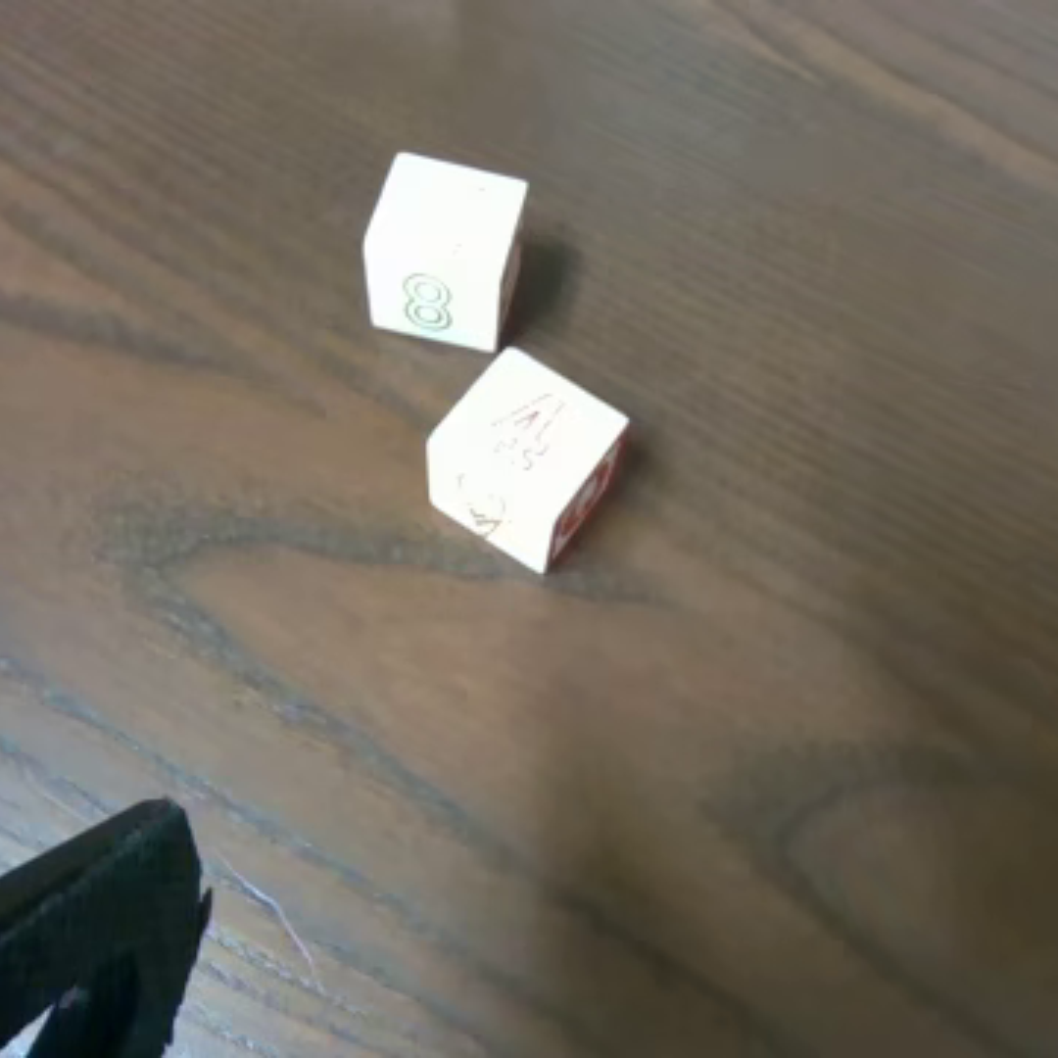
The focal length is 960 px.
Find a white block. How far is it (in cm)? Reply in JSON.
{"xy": [527, 439], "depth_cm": 18.6}
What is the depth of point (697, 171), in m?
0.268
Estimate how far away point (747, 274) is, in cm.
25.5
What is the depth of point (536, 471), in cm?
18.4
